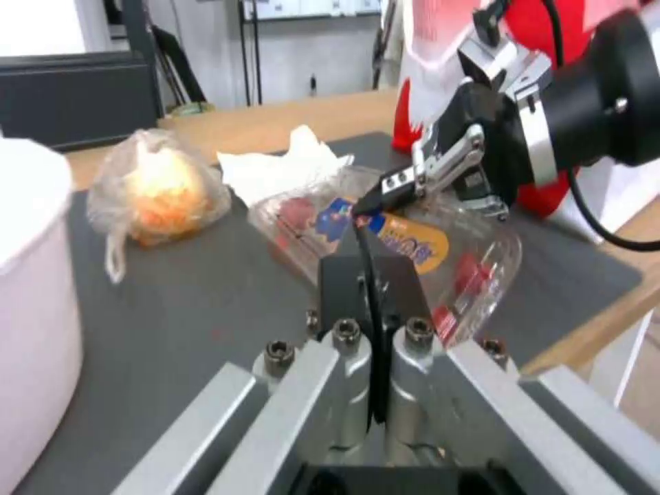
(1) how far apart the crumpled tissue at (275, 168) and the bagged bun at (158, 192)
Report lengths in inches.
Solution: 5.6
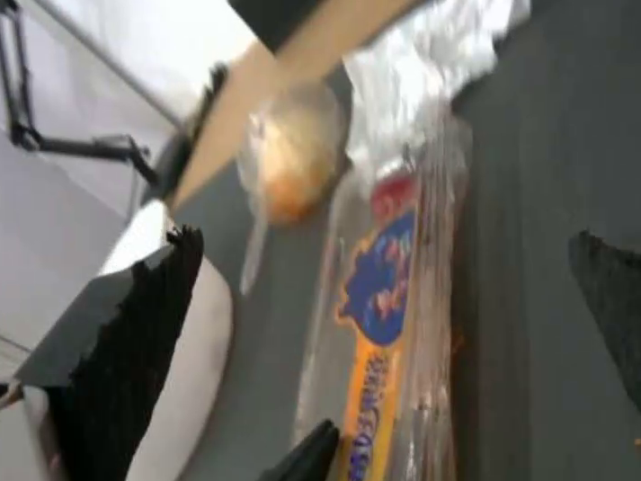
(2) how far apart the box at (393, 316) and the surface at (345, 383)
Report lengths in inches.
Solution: 1.5
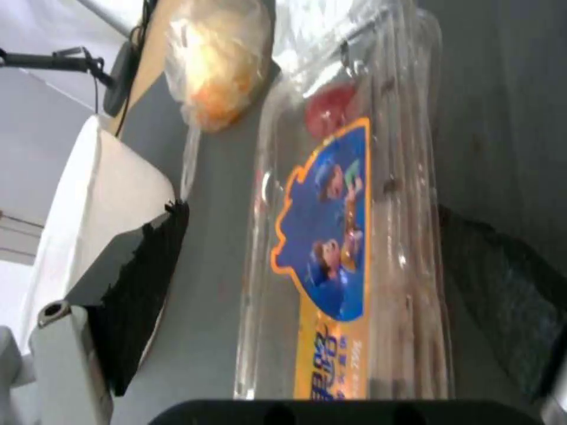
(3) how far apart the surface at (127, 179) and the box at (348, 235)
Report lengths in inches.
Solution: 9.3
